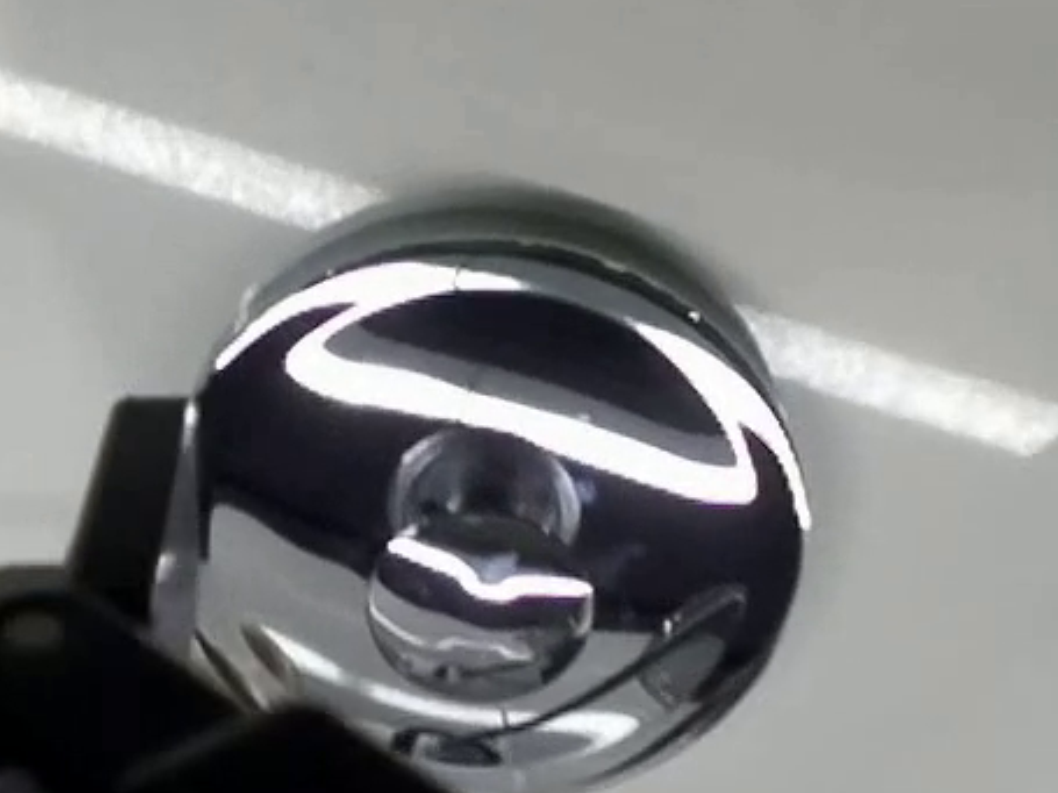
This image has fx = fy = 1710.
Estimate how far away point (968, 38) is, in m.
0.308
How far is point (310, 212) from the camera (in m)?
0.335
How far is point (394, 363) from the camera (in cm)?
32.8
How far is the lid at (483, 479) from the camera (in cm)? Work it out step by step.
True size ≈ 12.2 cm
Opposite edges: (217, 360), (786, 614)
Apparent size = √((786 - 217)² + (614 - 360)²) = 623 px
Depth = focal length × true size / apparent size = 1710 × 12.2 / 623 = 33.5 cm
